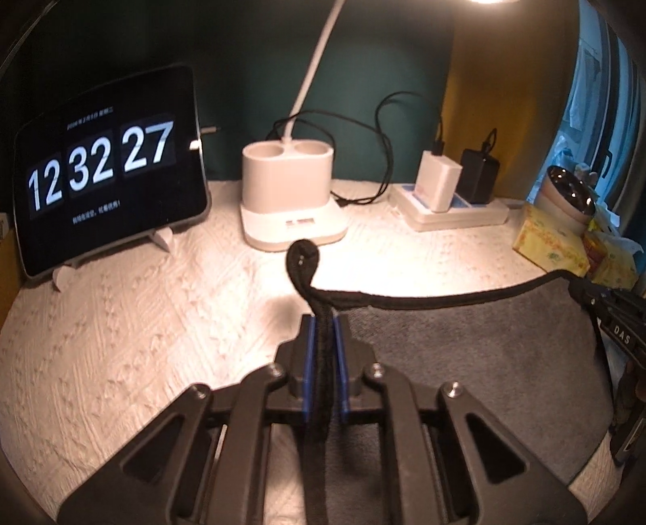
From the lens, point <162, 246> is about 21 centimetres away.
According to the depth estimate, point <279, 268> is 20 centimetres from the camera.
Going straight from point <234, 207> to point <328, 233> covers 11 centimetres.
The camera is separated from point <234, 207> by 26 centimetres.
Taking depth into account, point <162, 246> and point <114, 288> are 7 centimetres apart.
